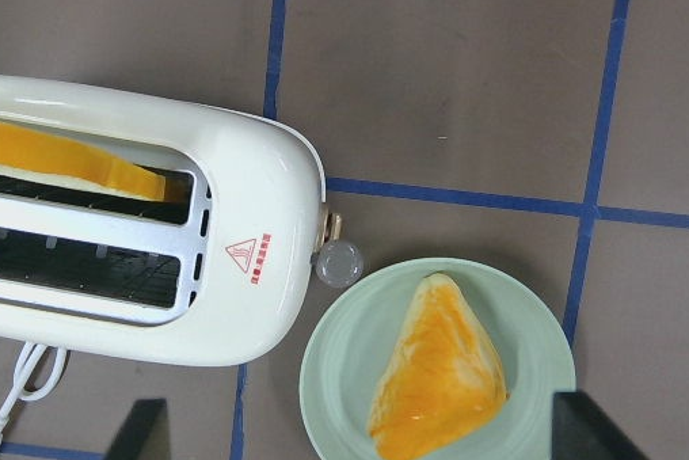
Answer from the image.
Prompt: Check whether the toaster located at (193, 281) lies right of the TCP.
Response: No.

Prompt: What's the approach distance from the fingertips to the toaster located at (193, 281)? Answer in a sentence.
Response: Projected onto the approach axis, the distance from the fingertips to the toaster located at (193, 281) comes to 14.8 cm.

